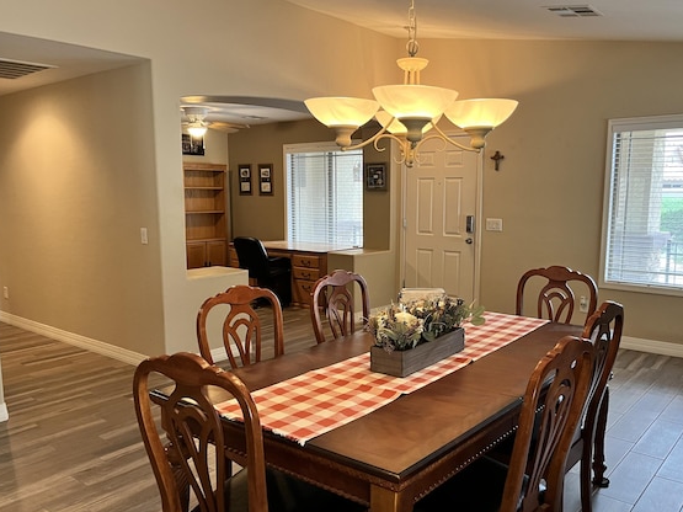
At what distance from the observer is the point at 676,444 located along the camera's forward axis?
10.8ft

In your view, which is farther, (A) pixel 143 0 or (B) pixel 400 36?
(B) pixel 400 36

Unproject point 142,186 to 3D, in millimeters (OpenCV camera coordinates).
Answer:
(-1529, -533, 4567)

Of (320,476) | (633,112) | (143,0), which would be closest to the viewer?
(320,476)

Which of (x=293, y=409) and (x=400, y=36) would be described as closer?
(x=293, y=409)

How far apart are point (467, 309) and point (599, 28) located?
316 cm

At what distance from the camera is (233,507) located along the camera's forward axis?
1.82 m

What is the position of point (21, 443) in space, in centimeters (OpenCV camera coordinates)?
(-184, 108, 341)

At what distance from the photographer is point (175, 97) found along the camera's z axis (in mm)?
4485

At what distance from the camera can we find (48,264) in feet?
18.5

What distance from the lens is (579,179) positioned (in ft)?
17.7

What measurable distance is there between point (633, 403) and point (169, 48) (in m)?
4.14

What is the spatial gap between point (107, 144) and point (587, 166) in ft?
13.6

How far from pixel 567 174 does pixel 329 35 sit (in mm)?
2597

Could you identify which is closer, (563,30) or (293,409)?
(293,409)

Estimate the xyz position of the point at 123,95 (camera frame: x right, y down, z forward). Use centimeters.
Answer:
(-167, -123, 458)

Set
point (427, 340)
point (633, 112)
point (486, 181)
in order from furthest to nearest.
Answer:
point (486, 181), point (633, 112), point (427, 340)

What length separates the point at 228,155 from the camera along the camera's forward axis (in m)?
8.94

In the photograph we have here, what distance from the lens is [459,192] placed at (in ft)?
20.4

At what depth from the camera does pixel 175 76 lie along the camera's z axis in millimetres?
4464

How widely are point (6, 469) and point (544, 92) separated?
5123mm

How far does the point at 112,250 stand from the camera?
16.1 ft

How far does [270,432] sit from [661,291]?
4.44 meters
